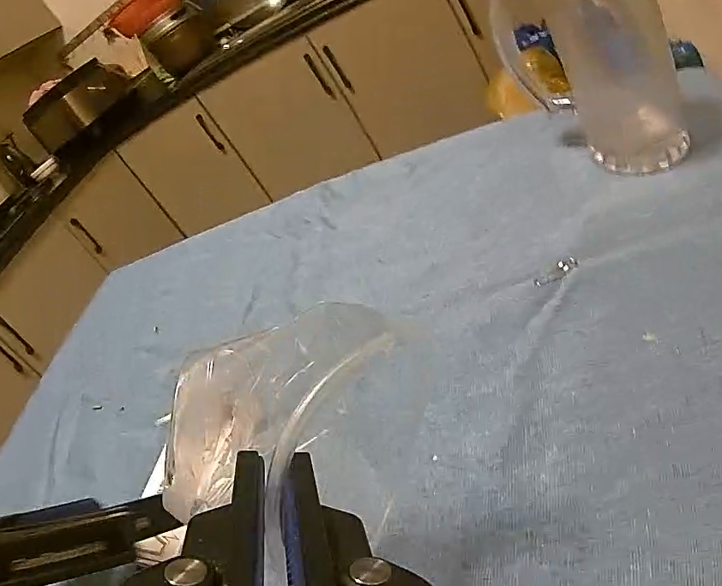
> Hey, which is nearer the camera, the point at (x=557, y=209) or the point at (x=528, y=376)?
The nearer one is the point at (x=528, y=376).
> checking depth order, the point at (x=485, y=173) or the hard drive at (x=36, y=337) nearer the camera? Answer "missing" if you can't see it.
missing
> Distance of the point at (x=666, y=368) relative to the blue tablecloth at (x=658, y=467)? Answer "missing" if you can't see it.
I'd say 4.8 centimetres.
